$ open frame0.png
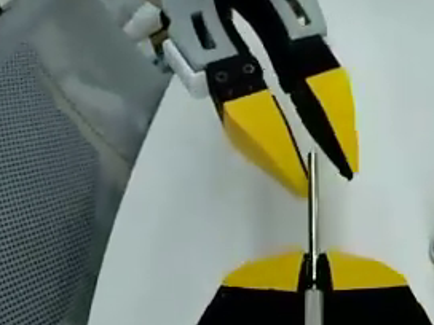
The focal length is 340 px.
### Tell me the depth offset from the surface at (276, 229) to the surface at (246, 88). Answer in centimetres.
-7.4 cm

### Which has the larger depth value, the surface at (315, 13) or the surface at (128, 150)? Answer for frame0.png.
the surface at (128, 150)

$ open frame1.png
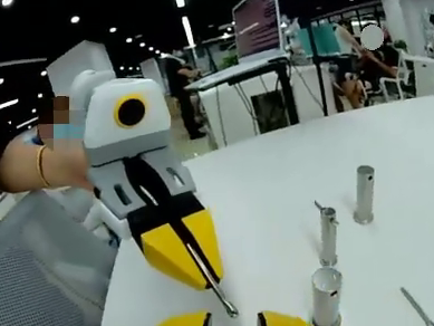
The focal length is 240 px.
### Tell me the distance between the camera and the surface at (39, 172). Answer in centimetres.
26.3 cm

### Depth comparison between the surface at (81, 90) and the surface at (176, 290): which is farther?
the surface at (176, 290)

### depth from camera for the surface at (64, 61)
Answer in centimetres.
329.2 cm

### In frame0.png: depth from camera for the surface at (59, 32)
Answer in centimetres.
27.7 cm

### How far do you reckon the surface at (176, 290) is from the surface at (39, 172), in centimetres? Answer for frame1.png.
24.7 cm

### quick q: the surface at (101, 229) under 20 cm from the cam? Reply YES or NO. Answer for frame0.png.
NO

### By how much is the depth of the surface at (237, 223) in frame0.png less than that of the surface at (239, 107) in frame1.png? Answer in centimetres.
174.6 cm

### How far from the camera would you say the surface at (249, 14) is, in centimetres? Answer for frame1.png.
68.0 cm

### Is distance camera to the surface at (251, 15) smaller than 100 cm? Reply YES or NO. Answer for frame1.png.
YES

